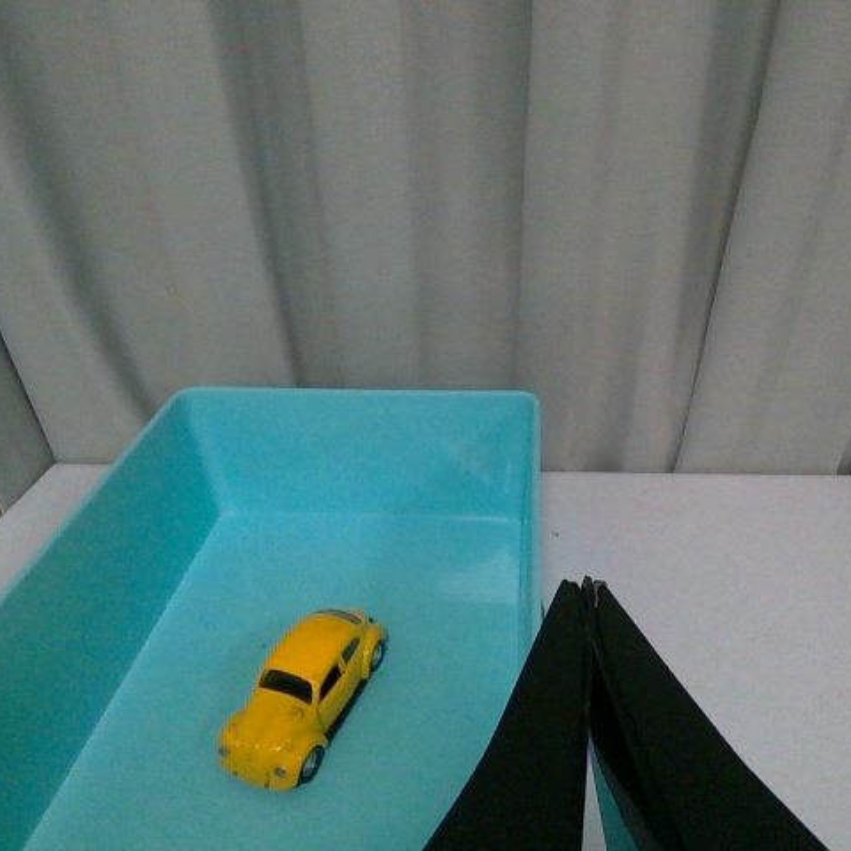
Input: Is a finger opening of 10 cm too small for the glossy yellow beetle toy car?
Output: no
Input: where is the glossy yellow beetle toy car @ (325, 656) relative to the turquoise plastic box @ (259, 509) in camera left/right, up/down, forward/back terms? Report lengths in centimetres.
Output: right 9.0 cm, down 5.7 cm, back 16.3 cm
